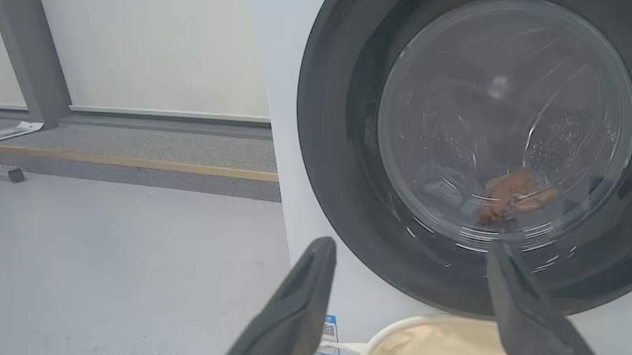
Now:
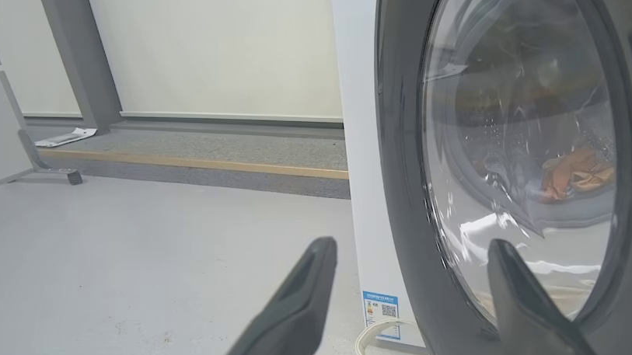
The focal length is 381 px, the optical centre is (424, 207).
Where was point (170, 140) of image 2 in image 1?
[121, 138]
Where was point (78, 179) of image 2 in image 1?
[19, 177]
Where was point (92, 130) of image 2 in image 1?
[38, 124]
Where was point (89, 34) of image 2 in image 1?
[36, 24]
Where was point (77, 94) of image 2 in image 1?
[23, 87]
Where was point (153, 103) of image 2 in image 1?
[105, 98]
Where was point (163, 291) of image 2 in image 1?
[98, 302]
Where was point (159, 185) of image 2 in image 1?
[107, 185]
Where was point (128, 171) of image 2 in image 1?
[74, 169]
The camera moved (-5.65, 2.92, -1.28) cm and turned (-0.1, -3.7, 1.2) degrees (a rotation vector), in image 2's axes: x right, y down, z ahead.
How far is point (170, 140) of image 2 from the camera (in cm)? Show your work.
Match in image 1: (121, 138)
Lens distortion: too large to triangulate
Depth: about 162.4 cm
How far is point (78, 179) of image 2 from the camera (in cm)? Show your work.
Match in image 1: (19, 177)
Lens distortion: too large to triangulate
Depth: about 153.7 cm
